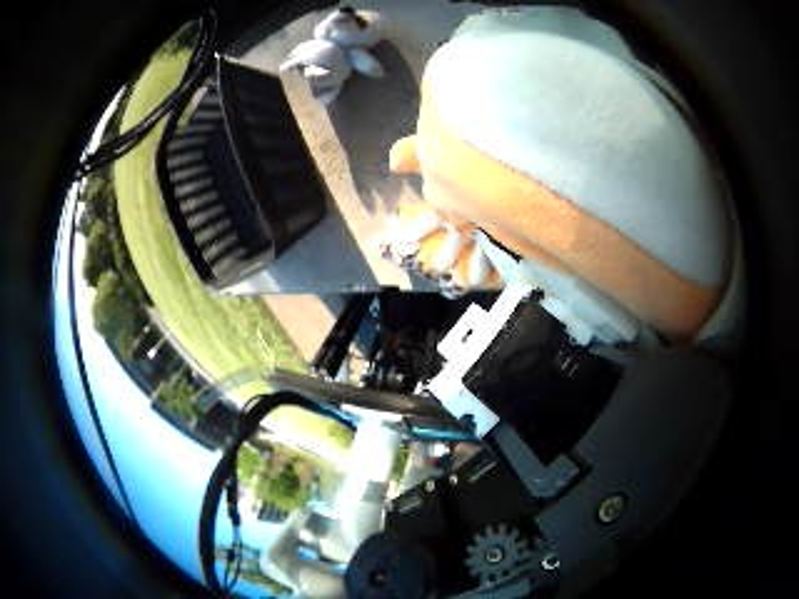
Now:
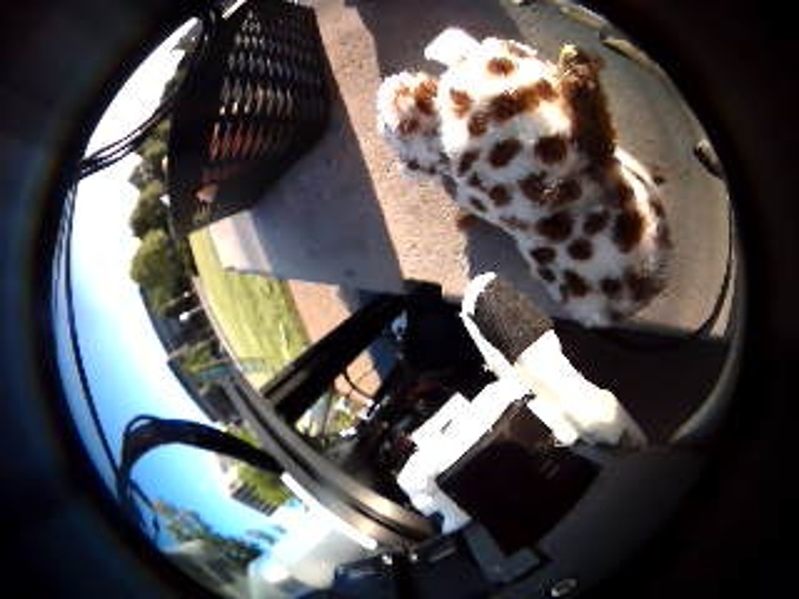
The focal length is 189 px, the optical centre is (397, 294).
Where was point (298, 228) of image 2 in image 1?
[308, 265]
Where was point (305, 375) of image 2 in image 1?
[334, 349]
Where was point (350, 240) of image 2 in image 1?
[347, 271]
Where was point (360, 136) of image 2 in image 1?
[348, 222]
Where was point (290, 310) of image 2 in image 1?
[266, 316]
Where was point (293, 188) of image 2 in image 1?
[302, 243]
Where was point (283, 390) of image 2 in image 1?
[325, 361]
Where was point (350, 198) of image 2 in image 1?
[346, 251]
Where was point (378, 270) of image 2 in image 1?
[365, 284]
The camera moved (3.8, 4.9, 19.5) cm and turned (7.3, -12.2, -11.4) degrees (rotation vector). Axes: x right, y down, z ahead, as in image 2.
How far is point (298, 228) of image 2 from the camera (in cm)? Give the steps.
Same point in image 1: (308, 265)
Lens distortion: too large to triangulate
Depth: about 23.1 cm
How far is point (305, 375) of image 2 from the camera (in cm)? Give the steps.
Same point in image 1: (334, 349)
Lens distortion: too large to triangulate
Depth: about 22.3 cm
